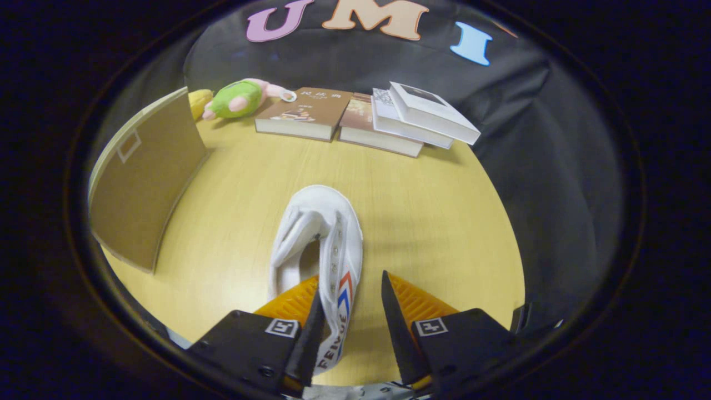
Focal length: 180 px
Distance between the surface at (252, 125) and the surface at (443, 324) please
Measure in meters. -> 0.469
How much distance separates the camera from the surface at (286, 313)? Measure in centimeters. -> 8.3
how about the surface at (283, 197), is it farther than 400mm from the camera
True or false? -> false
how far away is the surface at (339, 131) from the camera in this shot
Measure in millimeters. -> 341
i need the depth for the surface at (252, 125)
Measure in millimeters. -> 319
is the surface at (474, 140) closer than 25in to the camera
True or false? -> true
